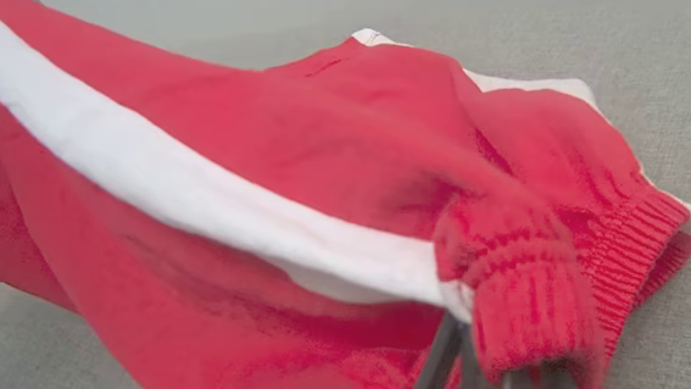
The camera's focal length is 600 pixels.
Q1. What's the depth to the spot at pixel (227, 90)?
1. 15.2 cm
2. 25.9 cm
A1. 1

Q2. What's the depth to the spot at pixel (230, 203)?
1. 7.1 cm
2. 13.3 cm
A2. 2

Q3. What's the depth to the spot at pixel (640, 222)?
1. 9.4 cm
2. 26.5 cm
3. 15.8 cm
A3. 3

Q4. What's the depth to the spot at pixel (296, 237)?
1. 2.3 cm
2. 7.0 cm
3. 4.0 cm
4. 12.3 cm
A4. 4

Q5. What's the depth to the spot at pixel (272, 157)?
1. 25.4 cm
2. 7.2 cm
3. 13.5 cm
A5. 3

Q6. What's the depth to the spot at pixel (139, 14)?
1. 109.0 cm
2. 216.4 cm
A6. 1

